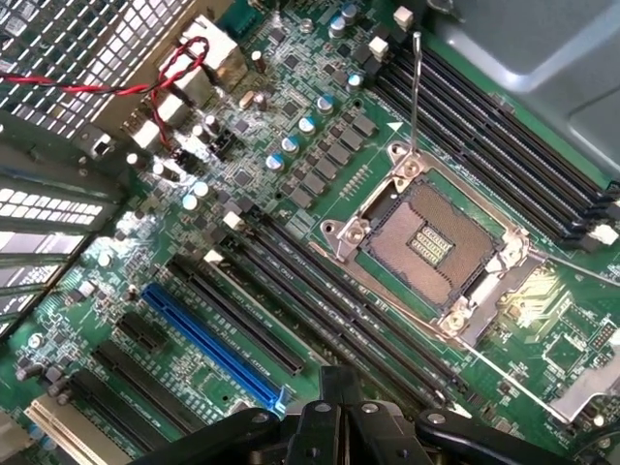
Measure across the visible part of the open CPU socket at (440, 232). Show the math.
Actual size ≈ 7.5 cm
Endpoints: (387, 298), (474, 190)
Size in pixels = √((474 - 387)² + (298 - 190)²) = 139 px
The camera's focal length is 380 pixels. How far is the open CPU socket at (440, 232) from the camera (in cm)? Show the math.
Depth = focal length × actual size / size in pixels = 380 × 7.5 / 139 = 20.5 cm
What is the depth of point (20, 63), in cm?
12.9
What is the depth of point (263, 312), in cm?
20.6
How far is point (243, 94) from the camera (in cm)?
21.0
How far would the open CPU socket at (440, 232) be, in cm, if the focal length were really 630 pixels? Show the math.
Depth = focal length × actual size / size in pixels = 630 × 7.5 / 139 = 34.0 cm
